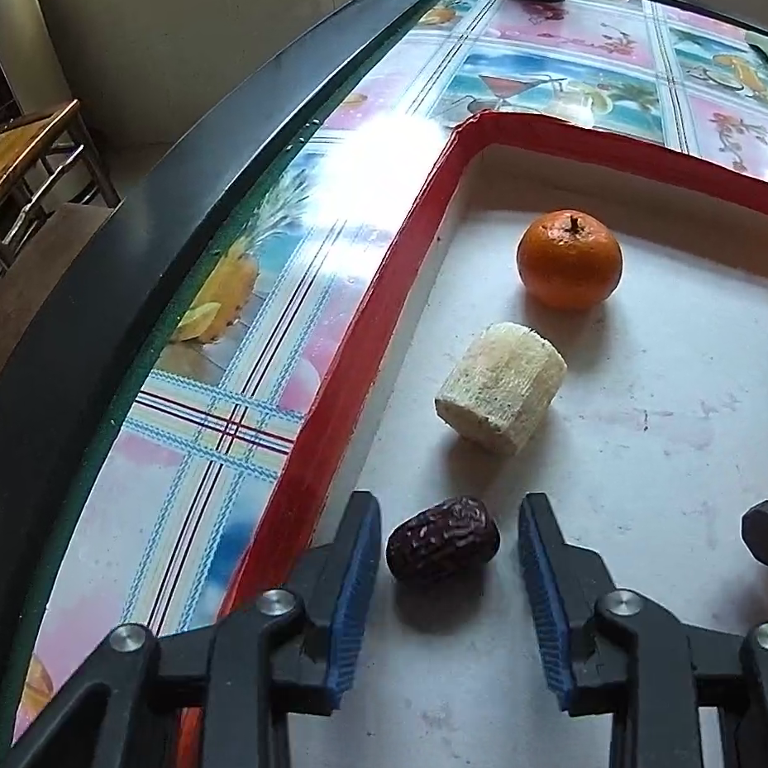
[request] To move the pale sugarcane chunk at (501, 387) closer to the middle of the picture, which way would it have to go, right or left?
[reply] left
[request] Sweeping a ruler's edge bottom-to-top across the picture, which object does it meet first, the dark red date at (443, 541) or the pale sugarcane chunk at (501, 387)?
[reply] the dark red date
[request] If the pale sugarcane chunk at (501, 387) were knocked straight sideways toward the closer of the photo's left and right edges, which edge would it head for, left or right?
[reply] right
